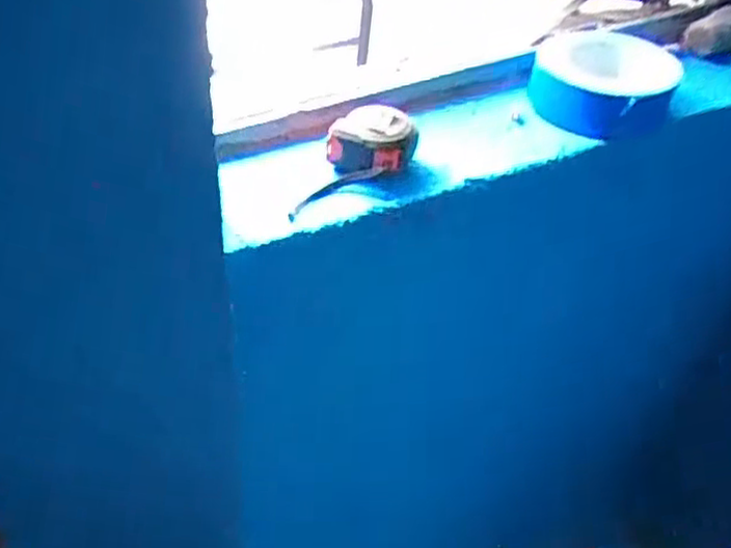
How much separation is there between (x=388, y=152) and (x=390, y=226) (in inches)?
2.60

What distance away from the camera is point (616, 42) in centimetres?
84.1

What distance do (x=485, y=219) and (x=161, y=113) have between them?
0.40 meters

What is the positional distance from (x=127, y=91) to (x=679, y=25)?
71.5 cm

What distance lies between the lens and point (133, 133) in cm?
42.0

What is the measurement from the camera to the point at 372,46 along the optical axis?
61.97 inches

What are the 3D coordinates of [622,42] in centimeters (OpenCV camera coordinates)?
(26.5, -24.0, 84.4)

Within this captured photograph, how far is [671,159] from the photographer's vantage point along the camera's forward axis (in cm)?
83.4

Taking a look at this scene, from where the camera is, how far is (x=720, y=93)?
2.712 feet

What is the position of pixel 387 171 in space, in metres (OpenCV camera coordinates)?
(0.016, -0.084, 0.635)

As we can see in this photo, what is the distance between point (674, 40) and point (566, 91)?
18.9cm

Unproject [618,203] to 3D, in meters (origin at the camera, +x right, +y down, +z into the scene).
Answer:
(0.267, -0.071, 0.838)

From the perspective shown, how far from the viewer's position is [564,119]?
0.76 m

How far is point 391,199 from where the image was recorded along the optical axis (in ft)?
2.06

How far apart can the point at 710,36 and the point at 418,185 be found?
442mm

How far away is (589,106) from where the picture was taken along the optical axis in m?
0.76

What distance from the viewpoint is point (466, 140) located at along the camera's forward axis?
0.72 meters

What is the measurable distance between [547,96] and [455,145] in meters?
0.13
